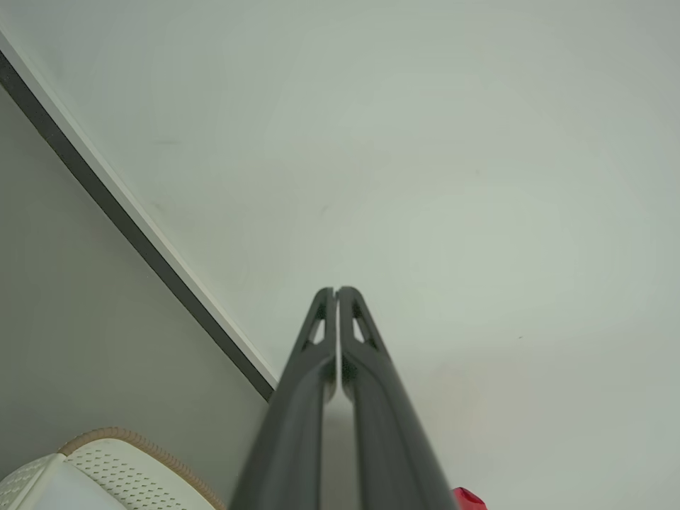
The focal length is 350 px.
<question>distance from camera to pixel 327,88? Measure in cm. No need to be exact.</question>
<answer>approx. 49 cm</answer>
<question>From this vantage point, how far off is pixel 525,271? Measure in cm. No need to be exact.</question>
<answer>approx. 61 cm</answer>
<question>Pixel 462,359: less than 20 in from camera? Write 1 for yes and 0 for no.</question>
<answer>0</answer>
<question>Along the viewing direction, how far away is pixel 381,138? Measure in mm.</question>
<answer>approx. 520 mm</answer>
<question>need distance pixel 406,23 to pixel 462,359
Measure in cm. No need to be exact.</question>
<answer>approx. 61 cm</answer>
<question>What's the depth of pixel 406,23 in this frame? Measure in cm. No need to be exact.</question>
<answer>approx. 45 cm</answer>
